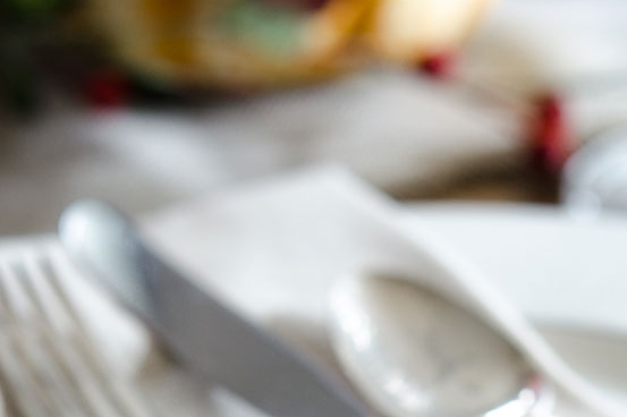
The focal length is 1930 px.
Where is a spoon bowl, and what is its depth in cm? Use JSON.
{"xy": [432, 360], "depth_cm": 45.0}
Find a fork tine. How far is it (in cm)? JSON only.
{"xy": [61, 357], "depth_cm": 44.1}
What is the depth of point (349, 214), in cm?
51.0
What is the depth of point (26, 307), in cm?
45.4
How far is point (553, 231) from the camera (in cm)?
51.7
